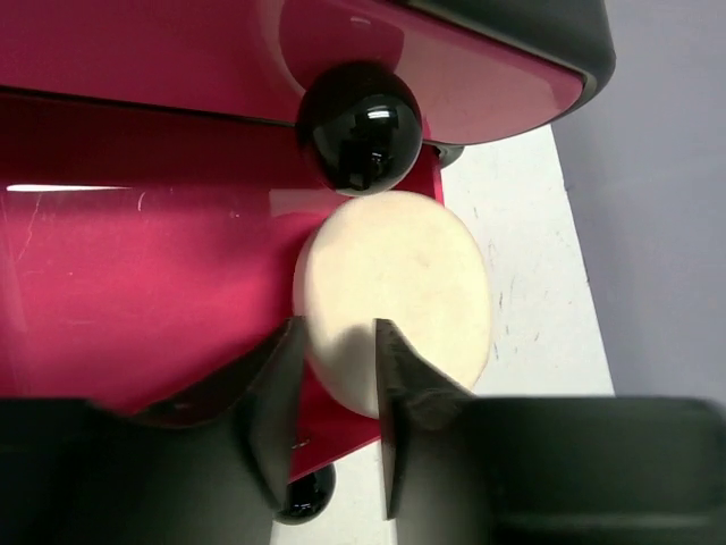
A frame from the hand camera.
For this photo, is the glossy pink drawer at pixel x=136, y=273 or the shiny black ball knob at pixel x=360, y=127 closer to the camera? The shiny black ball knob.
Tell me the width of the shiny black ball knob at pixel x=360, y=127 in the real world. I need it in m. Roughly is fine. Roughly 0.03 m.
